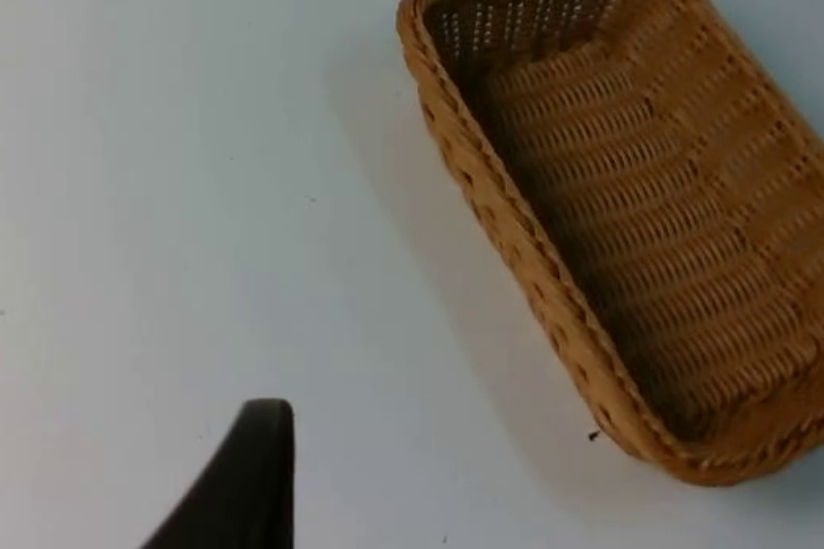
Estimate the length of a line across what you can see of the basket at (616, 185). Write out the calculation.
Actual size ≈ 18.6 cm
Edges: (513, 277), (796, 110)
Size in pixels = sqrt((796 - 513)^2 + (277 - 110)^2) = 329 px
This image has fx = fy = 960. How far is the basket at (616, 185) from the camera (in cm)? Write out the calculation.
Distance = focal length * actual size / size in pixels = 960 * 18.6 / 329 = 54.3 cm
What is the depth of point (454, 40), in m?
0.563
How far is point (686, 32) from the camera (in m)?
0.577
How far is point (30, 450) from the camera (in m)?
0.425
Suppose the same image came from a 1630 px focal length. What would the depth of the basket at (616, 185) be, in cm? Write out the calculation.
Distance = focal length * actual size / size in pixels = 1630 * 18.6 / 329 = 92.2 cm
